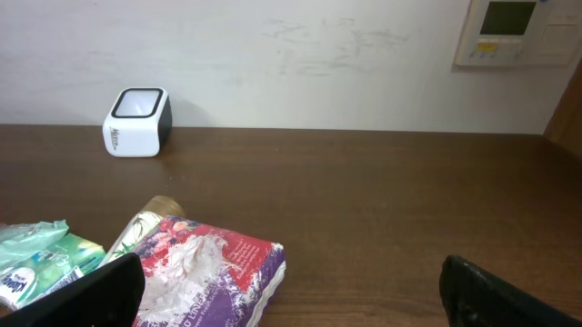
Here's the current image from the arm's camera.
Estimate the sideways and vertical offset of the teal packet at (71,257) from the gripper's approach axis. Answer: 20 centimetres left, then 12 centimetres down.
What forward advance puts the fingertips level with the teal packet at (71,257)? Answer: About 13 centimetres.
